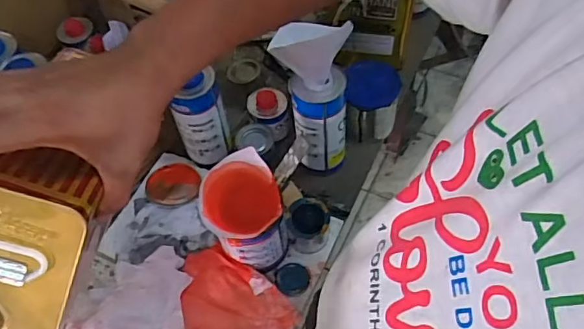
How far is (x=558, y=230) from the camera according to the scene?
0.823 ft

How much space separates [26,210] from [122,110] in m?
0.09

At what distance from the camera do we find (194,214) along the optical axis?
2.813 ft

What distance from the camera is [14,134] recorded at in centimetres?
32.2

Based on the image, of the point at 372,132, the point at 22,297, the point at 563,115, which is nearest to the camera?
the point at 563,115

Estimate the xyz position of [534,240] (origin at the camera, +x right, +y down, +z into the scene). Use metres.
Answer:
(0.124, 0.039, 0.263)

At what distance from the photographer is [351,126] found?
3.085ft

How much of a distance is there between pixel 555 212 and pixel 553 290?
0.04m

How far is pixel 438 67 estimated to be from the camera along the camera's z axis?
1.95 metres

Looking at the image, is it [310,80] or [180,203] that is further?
[180,203]

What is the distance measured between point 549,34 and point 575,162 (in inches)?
2.94

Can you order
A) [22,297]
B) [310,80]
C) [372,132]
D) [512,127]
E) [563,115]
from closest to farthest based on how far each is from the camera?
[563,115] < [512,127] < [22,297] < [310,80] < [372,132]

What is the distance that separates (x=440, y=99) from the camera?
6.141 ft

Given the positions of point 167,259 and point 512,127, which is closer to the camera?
point 512,127

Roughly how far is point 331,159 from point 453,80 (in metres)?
1.23

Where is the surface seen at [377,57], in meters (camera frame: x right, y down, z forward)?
(0.170, -0.211, 1.018)

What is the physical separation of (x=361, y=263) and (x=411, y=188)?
0.09 meters

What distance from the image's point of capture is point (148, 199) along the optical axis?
88.2cm

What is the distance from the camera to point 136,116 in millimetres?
360

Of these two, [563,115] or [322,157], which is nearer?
[563,115]

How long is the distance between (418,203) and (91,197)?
0.771 feet

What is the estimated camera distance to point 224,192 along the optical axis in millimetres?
740

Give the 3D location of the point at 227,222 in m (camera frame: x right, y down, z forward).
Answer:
(-0.093, 0.083, 0.741)
